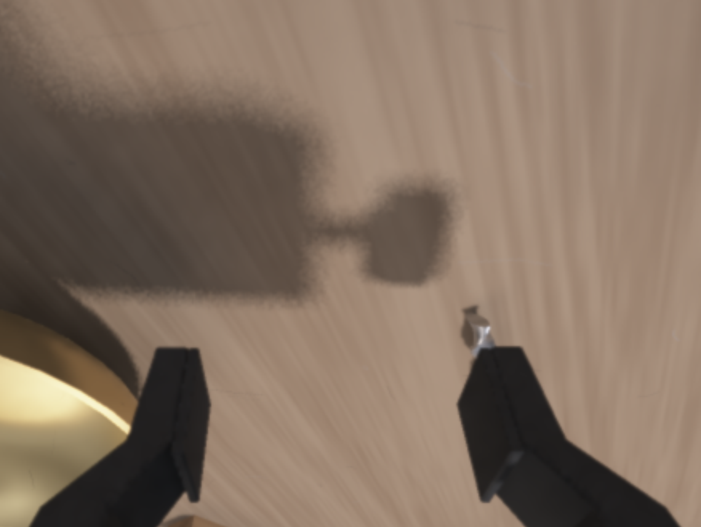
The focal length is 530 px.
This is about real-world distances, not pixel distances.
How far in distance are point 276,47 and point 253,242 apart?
54 mm

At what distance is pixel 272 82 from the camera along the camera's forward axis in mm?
112

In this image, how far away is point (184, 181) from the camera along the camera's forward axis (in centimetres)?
12.8

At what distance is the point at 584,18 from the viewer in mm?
107

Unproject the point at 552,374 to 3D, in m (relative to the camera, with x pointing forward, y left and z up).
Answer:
(0.191, -0.068, -0.037)

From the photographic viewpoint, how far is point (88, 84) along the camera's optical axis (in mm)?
109

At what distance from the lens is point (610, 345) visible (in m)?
0.180

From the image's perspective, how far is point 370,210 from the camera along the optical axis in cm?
13.8

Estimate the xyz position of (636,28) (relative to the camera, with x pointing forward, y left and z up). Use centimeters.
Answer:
(10.9, -5.4, 4.6)

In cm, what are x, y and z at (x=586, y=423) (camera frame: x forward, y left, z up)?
(21.4, -8.8, -6.0)

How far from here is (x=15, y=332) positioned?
0.131 meters

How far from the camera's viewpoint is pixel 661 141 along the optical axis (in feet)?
0.419

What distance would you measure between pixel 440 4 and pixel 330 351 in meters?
0.112

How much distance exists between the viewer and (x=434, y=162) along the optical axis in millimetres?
128
